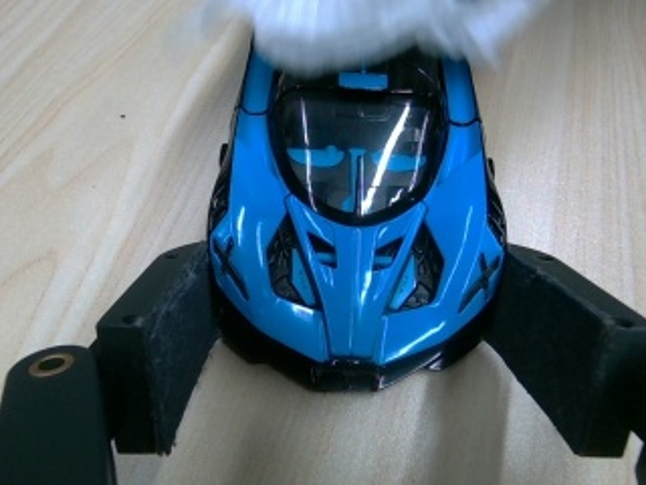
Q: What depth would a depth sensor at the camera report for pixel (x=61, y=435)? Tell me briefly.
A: Depth: 4.9 cm.
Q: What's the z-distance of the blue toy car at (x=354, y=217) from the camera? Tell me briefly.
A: 8.7 cm or so.
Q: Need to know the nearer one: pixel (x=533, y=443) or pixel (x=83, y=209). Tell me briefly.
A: Pixel (x=533, y=443), I think.
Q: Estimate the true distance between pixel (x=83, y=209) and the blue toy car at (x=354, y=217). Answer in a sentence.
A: It's about 8.7 cm.
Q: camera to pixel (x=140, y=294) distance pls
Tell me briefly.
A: 7.1 cm, roughly.
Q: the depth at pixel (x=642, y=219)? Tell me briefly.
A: Roughly 12.7 cm from the viewpoint.
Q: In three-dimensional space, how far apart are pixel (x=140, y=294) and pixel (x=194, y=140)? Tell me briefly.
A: approx 8.0 cm
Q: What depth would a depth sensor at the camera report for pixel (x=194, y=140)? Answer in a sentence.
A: The camera is 13.9 cm from pixel (x=194, y=140).
